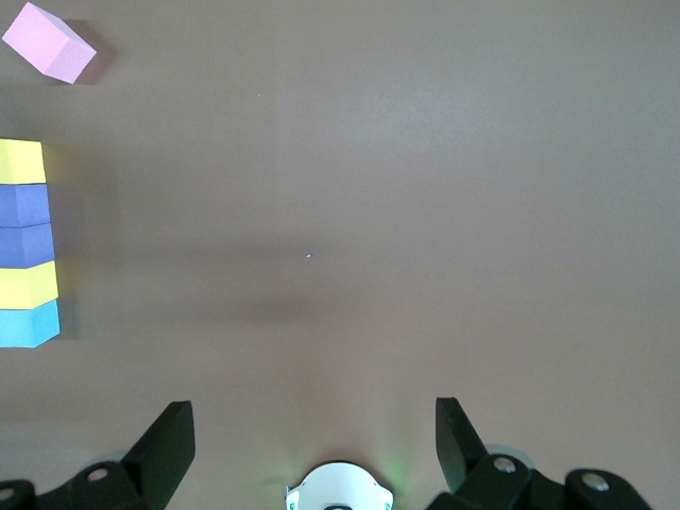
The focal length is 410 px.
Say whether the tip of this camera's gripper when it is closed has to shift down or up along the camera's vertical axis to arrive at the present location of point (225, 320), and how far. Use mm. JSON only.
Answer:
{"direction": "down", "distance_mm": 44}

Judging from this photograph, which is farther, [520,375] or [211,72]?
[520,375]

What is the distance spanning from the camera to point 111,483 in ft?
0.33

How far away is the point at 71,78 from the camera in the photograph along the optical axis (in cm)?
58.3

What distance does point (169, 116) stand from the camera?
600 mm

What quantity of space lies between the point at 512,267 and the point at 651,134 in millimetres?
275

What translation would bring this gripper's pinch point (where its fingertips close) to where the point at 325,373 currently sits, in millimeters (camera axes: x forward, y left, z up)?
(522, 17, -135)

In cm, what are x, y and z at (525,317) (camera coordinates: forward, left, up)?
(66.2, -29.5, -9.8)

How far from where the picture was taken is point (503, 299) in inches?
25.80

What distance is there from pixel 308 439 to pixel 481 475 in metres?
0.67

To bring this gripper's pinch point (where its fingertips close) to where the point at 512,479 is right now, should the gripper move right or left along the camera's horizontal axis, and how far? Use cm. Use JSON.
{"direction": "right", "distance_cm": 5.2}

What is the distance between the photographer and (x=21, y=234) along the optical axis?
0.58 metres

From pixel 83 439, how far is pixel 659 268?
1.01 metres

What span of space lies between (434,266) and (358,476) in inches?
15.27

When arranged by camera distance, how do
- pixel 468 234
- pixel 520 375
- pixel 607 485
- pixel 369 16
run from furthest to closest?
pixel 520 375
pixel 468 234
pixel 369 16
pixel 607 485

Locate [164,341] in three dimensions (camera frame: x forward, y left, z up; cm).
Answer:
(67.6, 29.5, -14.0)

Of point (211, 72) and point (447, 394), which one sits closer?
point (211, 72)

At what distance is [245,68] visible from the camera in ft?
1.92

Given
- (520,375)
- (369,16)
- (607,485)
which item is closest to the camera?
(607,485)

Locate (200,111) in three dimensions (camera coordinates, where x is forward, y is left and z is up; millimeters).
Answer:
(598, 208, 213)

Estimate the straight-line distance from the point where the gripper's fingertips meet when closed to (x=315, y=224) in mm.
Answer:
482

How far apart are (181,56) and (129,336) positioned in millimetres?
444

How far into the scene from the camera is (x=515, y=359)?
67.7 cm

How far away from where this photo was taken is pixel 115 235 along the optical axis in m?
0.64

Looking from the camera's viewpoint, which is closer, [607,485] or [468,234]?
[607,485]

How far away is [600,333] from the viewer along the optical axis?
66.6 centimetres

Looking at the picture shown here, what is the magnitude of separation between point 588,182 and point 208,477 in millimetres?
803
